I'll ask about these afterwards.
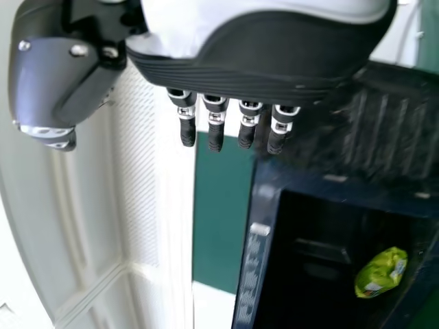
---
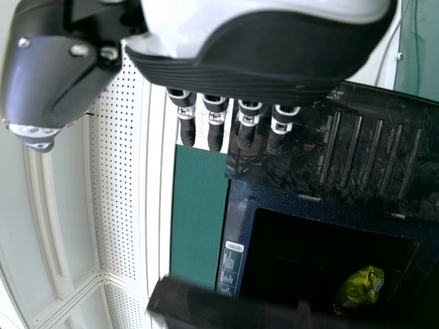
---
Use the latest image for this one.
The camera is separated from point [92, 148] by thirty-two inches.
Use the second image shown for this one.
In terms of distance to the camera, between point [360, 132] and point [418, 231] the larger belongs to point [418, 231].
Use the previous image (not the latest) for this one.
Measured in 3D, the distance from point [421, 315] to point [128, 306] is fifty inches.
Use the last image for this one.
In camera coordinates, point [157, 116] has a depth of twenty-nine inches.
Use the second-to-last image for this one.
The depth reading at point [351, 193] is nine inches.
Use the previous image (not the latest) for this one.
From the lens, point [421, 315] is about ten inches away.
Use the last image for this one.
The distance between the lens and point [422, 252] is nine inches.
